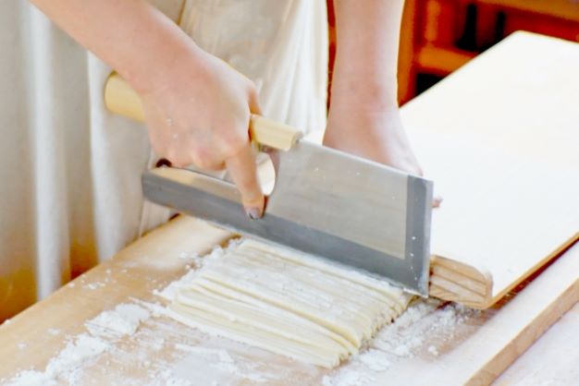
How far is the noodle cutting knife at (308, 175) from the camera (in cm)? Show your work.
Edges: (105, 99), (432, 214)
Actual size parallel to the image plane ≈ 29.3 cm
Size in the image = √((432 − 105)² + (214 − 99)²) = 347 px
Focal length ≈ 1650 px
Distance from the camera = focal length × actual size ÷ size in the image = 1650 × 29.3 ÷ 347 = 139.3 cm
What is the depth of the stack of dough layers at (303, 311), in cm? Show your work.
Edges: (168, 308), (410, 299)
Actual size parallel to the image plane ≈ 21.0 cm
Size in the image = √((410 − 168)² + (308 − 299)²) = 242 px
Distance from the camera = focal length × actual size ÷ size in the image = 1650 × 21.0 ÷ 242 = 143.2 cm
